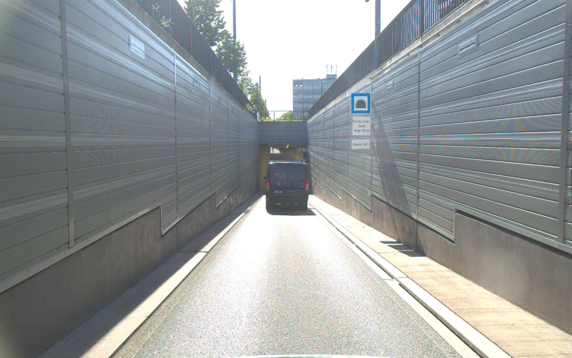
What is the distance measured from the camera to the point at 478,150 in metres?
6.89

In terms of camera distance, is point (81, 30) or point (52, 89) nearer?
point (52, 89)

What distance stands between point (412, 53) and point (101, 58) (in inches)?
273

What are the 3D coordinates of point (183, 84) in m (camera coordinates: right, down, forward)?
(-2.26, -1.83, 10.09)

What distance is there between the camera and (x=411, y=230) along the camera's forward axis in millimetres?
10368

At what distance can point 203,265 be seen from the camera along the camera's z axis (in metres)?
8.27

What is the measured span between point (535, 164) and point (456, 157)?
233 cm

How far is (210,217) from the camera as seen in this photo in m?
14.2

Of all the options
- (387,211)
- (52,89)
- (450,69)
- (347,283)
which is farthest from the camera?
(387,211)

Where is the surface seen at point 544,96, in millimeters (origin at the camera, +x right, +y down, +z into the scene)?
(2730, -820, 5184)

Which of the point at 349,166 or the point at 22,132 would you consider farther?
the point at 349,166

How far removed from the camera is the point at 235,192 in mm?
21918

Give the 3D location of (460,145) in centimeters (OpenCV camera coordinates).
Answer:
(265, -45, 752)

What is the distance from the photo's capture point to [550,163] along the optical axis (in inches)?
200

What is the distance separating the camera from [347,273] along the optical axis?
782 cm

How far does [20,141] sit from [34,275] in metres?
1.05

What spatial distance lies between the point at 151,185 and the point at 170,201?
141 cm

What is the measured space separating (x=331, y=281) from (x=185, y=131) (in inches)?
194

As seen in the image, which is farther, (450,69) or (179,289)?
(450,69)

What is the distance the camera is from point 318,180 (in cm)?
3548

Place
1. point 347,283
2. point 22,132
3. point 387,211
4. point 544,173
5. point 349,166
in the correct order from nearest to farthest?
1. point 22,132
2. point 544,173
3. point 347,283
4. point 387,211
5. point 349,166

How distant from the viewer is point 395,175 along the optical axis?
38.6 feet

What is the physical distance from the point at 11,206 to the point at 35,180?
0.37 metres
